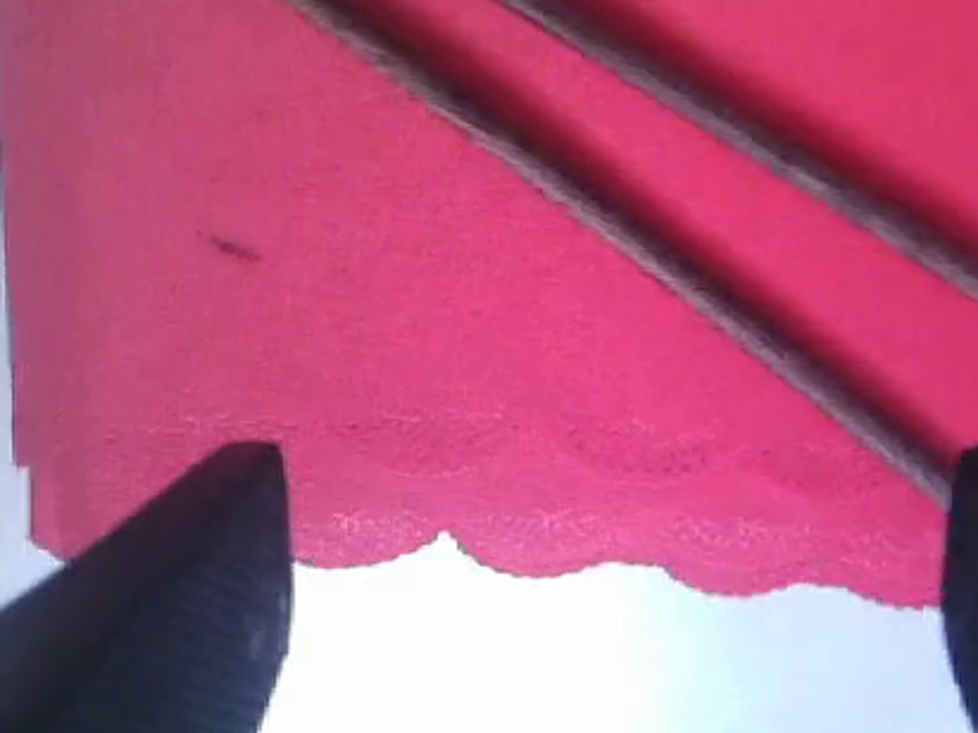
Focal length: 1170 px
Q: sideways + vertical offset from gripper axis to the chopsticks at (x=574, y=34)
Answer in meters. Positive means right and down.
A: -0.007, -0.036
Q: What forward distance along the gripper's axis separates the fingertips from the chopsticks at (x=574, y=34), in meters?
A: 0.074
